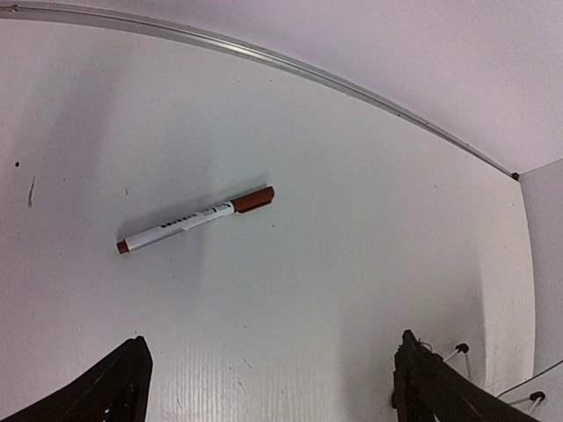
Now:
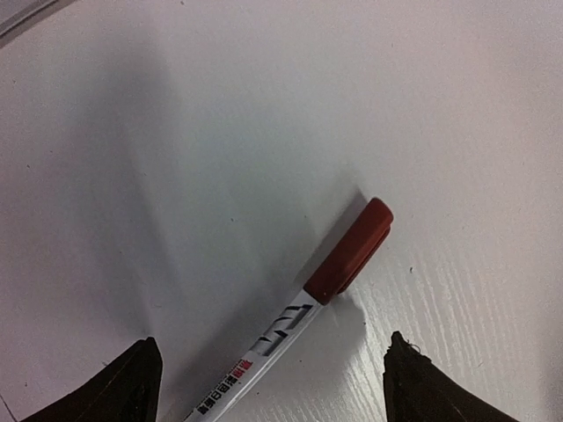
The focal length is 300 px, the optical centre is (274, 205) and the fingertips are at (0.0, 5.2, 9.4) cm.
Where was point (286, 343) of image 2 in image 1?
[215, 214]
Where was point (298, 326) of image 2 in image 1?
[222, 211]
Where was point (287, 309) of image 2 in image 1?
[221, 203]
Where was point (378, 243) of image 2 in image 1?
[264, 202]
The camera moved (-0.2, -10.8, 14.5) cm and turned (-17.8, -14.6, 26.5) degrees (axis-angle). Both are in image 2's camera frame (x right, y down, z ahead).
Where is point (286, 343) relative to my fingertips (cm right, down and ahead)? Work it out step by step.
Match in image 1: (215, 214)
Lens distortion: small
With the camera's turn undone = (215, 214) rotated by (17.8, 14.6, -26.5) degrees = (278, 131)
Shift in y = 131 − 343 = -212 px
Pixels from centre = 131 − 205 = -74 px
Depth = (focal length × move down − pixels from centre × move ahead) / shift = (300 × (-10.8) − (-74) × 14.5) / (-212) = (-3240 − (-1073)) / (-212) = -2167 / (-212) = 10.2 cm
Right of the camera ≈ 0.5 cm
Down from the camera ≈ 5.0 cm
Offset = (right, down, depth) − fingertips = (0.5, 5.0, 10.2) − (0.0, 5.2, 9.4) = (0.5, -0.2, 0.8) cm
Between the fingers? maybe
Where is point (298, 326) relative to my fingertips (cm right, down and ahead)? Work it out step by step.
Match in image 1: (222, 211)
Lens distortion: small
With the camera's turn undone = (222, 211) rotated by (17.8, 14.6, -26.5) degrees = (283, 124)
Shift in y = 124 − 326 = -202 px
Pixels from centre = 124 − 205 = -81 px
Depth = (focal length × move down − pixels from centre × move ahead) / shift = (300 × (-10.8) − (-81) × 14.5) / (-202) = (-3240 − (-1174.5)) / (-202) = -2065.5 / (-202) = 10.2 cm
Right of the camera ≈ 0.9 cm
Down from the camera ≈ 4.4 cm
Offset = (right, down, depth) − fingertips = (0.9, 4.4, 10.2) − (0.0, 5.2, 9.4) = (0.9, -0.8, 0.8) cm
Between the fingers? maybe
